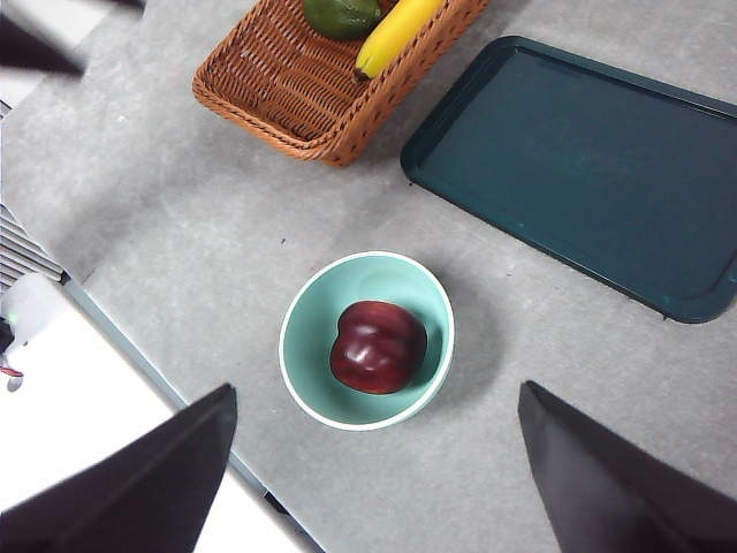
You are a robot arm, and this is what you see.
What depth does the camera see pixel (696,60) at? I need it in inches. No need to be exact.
Pixel (696,60) sits about 16 in away.
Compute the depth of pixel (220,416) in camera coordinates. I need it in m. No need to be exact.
Close to 0.11 m.
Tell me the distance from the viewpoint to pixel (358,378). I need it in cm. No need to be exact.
Estimated at 34 cm.
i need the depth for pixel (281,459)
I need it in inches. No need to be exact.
Somewhere near 15 in.
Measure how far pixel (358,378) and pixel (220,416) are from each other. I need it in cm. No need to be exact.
About 23 cm.
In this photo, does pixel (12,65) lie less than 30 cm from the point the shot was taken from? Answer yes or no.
yes
